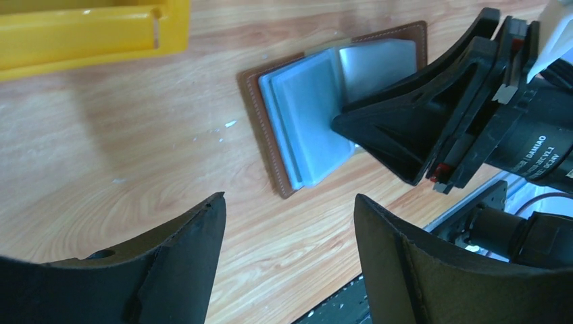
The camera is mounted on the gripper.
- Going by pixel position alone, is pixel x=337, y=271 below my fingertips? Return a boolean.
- True.
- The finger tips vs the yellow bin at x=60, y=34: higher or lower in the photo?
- The finger tips are lower in the photo.
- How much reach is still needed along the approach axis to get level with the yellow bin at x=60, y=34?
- It's 0.03 m.
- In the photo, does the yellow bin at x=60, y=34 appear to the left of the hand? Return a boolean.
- True
